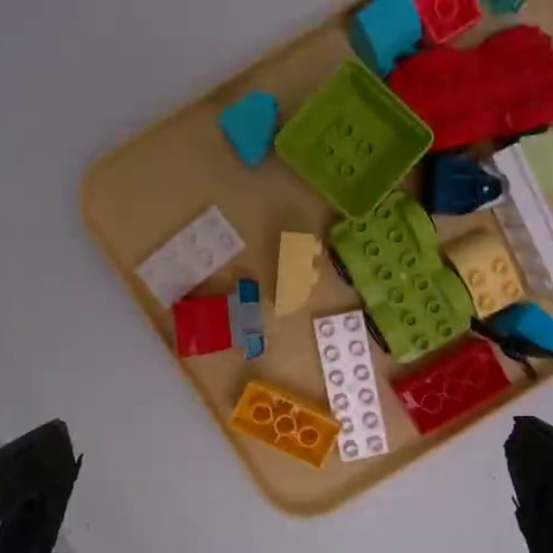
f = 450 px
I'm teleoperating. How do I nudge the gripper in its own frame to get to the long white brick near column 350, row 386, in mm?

right 37, then down 114, then forward 157

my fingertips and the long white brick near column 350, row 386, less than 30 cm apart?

yes

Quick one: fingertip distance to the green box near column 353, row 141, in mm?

205

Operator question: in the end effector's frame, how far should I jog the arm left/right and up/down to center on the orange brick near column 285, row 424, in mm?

left 4, then down 128

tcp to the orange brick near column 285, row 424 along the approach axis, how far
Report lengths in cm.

14

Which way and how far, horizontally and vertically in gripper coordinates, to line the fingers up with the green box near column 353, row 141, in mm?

right 35, then up 31

